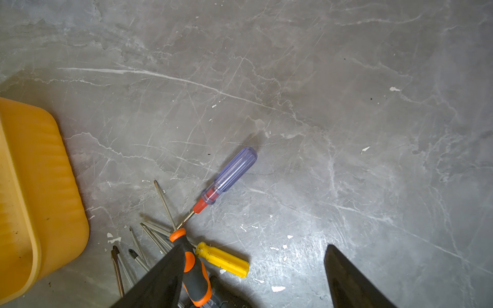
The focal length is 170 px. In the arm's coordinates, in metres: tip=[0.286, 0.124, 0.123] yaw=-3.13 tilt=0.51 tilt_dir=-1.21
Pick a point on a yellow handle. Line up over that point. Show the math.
Yellow handle: at (219, 258)
Spot straight below the gripper: (266, 199)
Gap right in the picture ≈ -0.054 m
Gap up in the picture ≈ -0.063 m
Picture right, in the arm's axes = (cos(yaw), sin(yaw)) = (cos(-3.13), sin(-3.13)) = (-1.000, -0.012)
Picture up, in the arm's axes = (-sin(yaw), cos(yaw)) = (0.012, -1.000)
Move = gap right * picture right + gap up * picture up = -0.054 * (-1.000, -0.012) + (-0.063) * (0.012, -1.000) = (0.053, 0.064) m
Target = tip + move = (0.286, 0.124) + (0.053, 0.064) = (0.339, 0.188) m
Length of the move = sqrt(0.053^2 + 0.064^2) = 0.083 m
Lined up to begin with (within 0.02 m)? 0.083 >= 0.02, so no
